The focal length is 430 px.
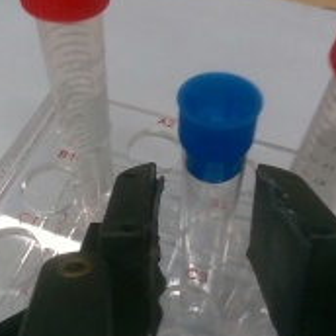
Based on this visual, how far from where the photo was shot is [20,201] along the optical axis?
20.1 centimetres

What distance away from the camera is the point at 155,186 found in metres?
0.094

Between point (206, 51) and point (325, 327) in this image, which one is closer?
point (325, 327)

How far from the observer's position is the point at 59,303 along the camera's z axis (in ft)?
0.200

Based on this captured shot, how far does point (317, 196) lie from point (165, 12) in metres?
0.238

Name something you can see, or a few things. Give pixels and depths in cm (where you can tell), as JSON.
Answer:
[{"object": "blue cap", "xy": [219, 134], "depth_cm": 6.6}, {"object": "clear plastic tube rack", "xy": [46, 223]}]

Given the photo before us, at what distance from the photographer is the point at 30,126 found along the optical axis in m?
0.231

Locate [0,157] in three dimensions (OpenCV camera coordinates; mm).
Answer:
(-86, -5, 217)

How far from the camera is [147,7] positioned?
0.302 meters

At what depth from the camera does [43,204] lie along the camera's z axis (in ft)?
0.658

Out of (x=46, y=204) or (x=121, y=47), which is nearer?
(x=46, y=204)

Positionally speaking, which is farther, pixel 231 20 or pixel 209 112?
pixel 231 20

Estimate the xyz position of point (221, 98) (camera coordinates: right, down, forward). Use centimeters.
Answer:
(0.8, -1.1, 6.7)

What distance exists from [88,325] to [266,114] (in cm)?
20.4

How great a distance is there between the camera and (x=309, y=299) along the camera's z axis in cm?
7.5

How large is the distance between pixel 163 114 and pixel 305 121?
80mm

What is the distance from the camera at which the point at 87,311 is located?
6.0 centimetres

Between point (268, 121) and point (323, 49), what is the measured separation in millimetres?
80
